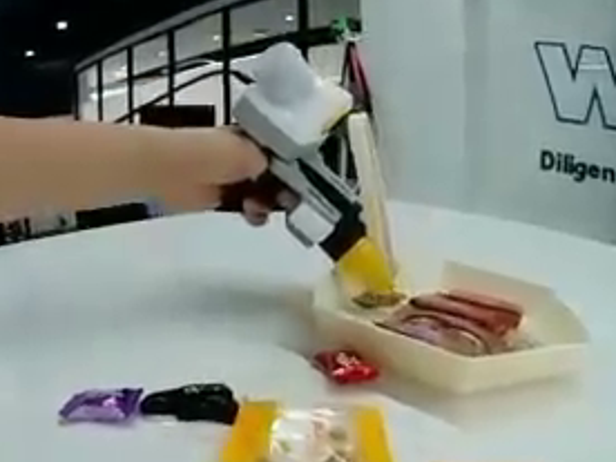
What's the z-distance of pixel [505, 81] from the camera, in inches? Roughly 98 in from the viewpoint.
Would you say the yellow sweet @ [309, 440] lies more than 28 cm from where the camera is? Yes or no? No
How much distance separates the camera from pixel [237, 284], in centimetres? About 45 cm.
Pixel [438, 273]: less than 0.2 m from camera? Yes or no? No
